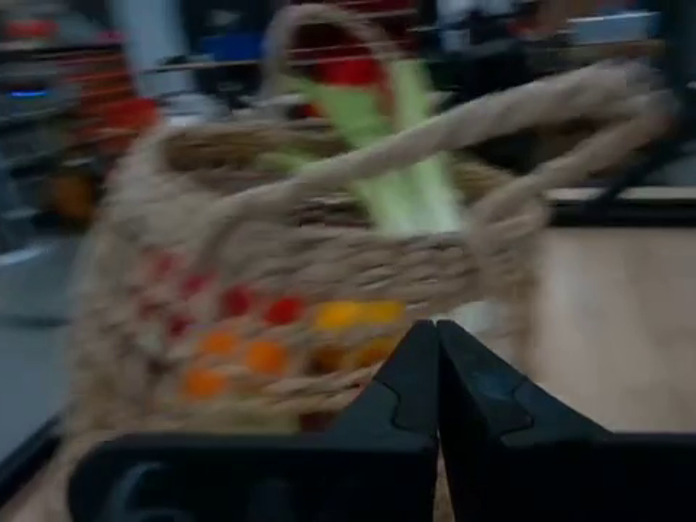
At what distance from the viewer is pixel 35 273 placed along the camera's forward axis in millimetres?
3095

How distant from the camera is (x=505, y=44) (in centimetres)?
49.7

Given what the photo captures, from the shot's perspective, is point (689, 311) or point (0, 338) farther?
point (0, 338)

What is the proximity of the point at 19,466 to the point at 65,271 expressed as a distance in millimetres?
3007

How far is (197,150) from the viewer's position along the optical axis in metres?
0.384

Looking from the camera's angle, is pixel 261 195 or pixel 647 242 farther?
pixel 647 242

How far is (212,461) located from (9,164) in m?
4.303

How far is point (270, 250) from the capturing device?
0.210m

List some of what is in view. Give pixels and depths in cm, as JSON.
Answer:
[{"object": "basket", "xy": [353, 292], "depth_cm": 21.1}]

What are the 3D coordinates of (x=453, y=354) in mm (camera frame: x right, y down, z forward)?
(19, 17, 84)

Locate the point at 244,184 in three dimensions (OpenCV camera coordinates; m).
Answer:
(-0.094, -0.070, 0.446)

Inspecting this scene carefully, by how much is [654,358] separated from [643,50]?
6.770 ft

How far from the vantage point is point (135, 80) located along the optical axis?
4112mm

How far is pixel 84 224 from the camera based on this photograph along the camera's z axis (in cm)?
364.5

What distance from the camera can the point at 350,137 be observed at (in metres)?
0.410

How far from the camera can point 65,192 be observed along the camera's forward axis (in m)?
3.563

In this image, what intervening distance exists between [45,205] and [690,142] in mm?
4050

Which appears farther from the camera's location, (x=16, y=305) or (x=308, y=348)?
(x=16, y=305)
